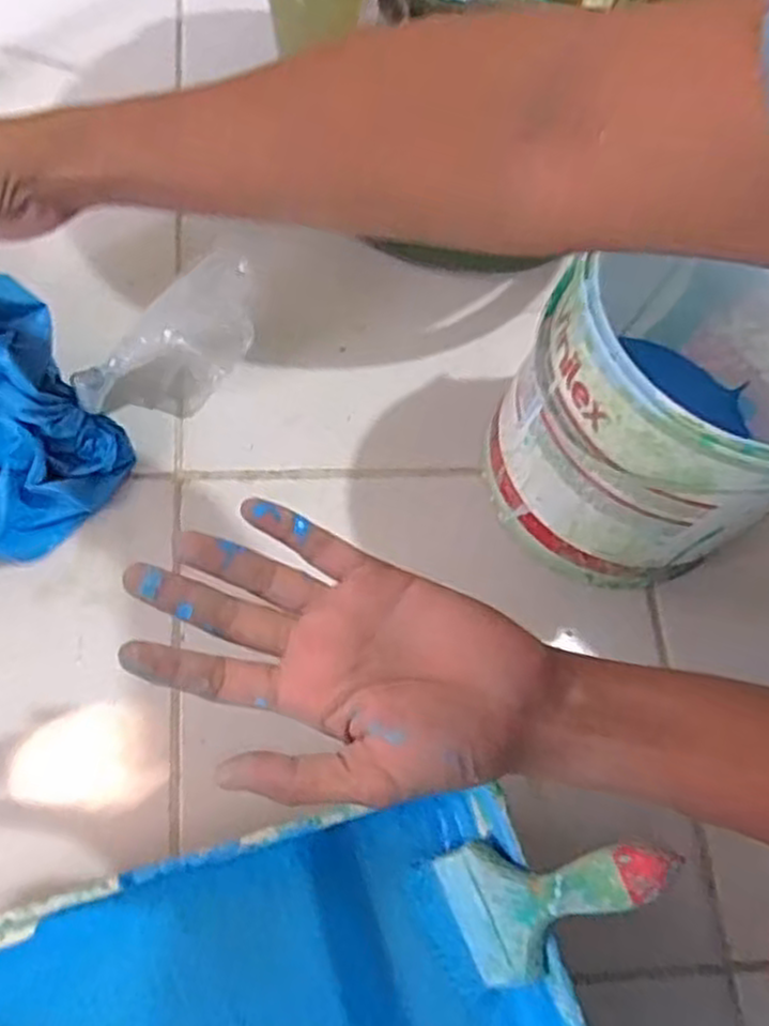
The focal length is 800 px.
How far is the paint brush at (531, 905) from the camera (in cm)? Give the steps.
Edge pixels: (432, 867), (673, 867)
Physical size across the line of sight: about 11.1 cm
Apparent size = 673 - 432 = 241 px
Distance = focal length * physical size / apparent size = 800 * 11.1 / 241 = 36.8 cm
